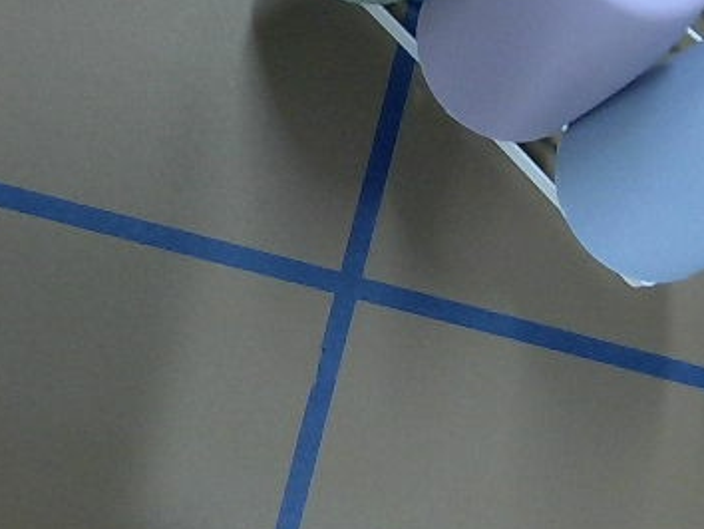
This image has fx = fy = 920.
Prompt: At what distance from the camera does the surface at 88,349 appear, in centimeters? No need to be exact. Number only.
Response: 39

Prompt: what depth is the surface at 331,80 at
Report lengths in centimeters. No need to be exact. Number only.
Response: 41

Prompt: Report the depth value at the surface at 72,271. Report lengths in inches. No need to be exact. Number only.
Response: 16

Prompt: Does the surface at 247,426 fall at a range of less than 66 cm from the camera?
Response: yep

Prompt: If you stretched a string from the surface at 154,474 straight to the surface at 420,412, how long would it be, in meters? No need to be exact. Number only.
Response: 0.12

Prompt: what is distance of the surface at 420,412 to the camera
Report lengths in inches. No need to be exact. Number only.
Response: 16

